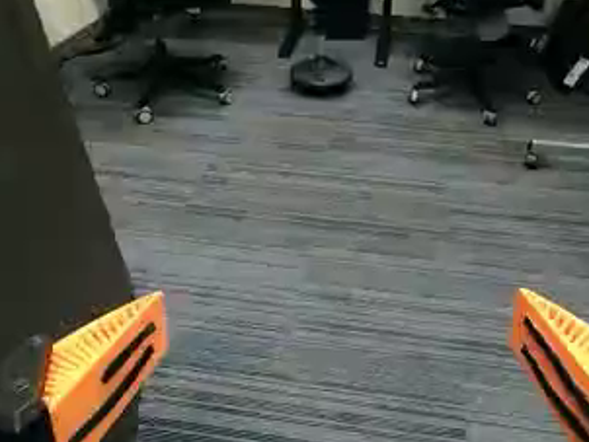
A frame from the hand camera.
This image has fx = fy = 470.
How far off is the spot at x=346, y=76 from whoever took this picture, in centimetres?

223.8 centimetres.

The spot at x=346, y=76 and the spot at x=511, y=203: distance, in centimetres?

103.7 centimetres.

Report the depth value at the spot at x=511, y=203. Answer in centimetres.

162.3 centimetres.

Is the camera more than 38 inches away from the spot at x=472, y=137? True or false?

True.

